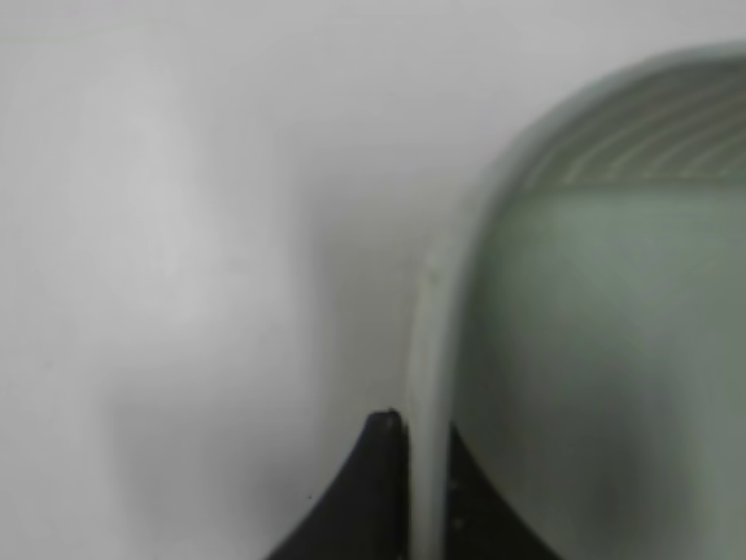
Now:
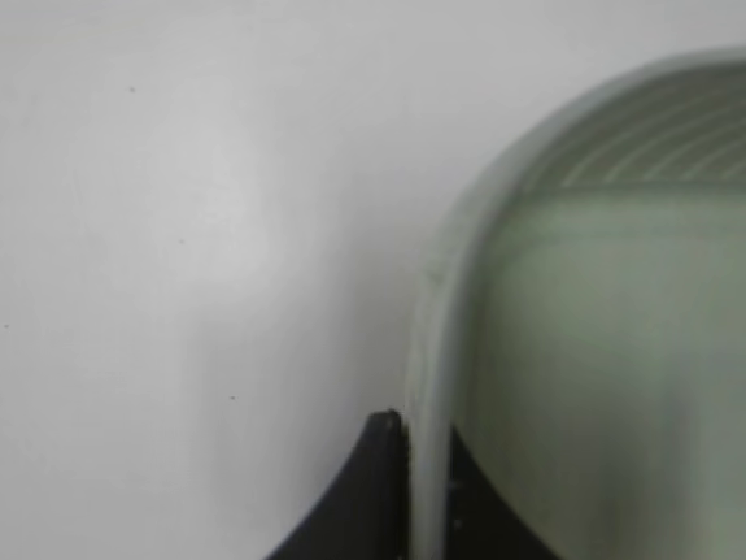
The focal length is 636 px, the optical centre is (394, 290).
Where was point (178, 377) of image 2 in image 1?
[94, 542]
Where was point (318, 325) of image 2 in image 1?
[286, 451]
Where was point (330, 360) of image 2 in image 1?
[306, 495]
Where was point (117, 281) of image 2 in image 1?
out of view
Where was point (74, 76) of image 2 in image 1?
out of view
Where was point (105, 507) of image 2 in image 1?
out of view
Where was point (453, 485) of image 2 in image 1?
on the gripper
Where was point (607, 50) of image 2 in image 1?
[664, 41]
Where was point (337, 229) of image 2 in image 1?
[303, 318]
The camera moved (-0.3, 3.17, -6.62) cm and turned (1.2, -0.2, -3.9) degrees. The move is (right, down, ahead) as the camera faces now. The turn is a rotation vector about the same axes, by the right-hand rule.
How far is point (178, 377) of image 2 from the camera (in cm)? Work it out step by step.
In image 1: (94, 542)
Lens distortion: small
Corrected for the turn = (94, 542) rotated by (-1.2, 0.2, 3.9) degrees = (77, 536)
Disparity in y = 536 - 377 = 159 px
Pixels from centre = 536 - 290 = 246 px
Depth = (focal length · move down - pixels from centre · move ahead) / disparity = (636 · 3.17 - 246 · (-6.62)) / 159 = (2016.12 - (-1628.52)) / 159 = 3644.64 / 159 = 22.9 cm
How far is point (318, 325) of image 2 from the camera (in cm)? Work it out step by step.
In image 1: (286, 451)
Lens distortion: small
Corrected for the turn = (286, 451) rotated by (-1.2, 0.2, 3.9) degrees = (276, 457)
Disparity in y = 457 - 325 = 132 px
Pixels from centre = 457 - 290 = 167 px
Depth = (focal length · move down - pixels from centre · move ahead) / disparity = (636 · 3.17 - 167 · (-6.62)) / 132 = (2016.12 - (-1105.54)) / 132 = 3121.66 / 132 = 23.6 cm
